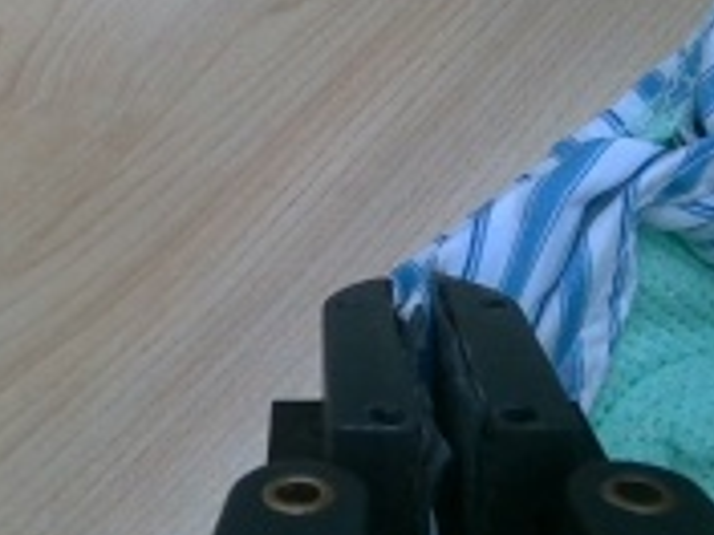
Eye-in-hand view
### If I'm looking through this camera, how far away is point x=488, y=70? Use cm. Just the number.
19.8

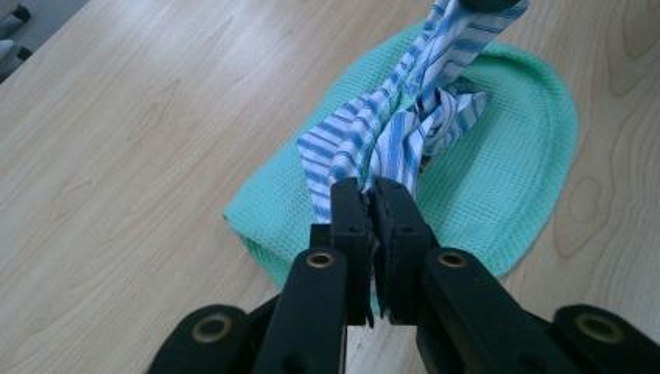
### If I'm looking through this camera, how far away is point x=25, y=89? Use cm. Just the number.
30.6

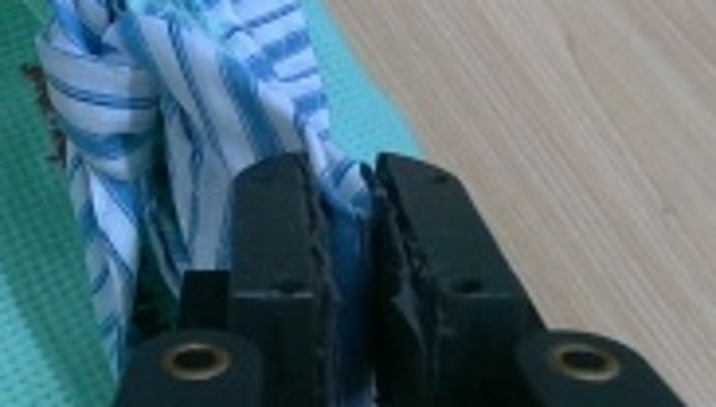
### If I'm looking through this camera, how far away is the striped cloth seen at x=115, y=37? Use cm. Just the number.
10.1

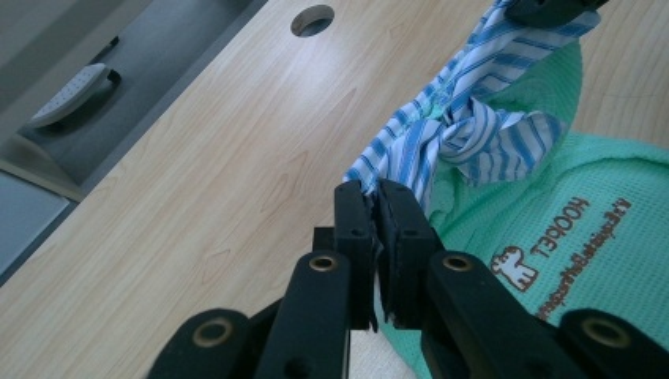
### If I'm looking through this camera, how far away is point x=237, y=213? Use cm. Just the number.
27.5

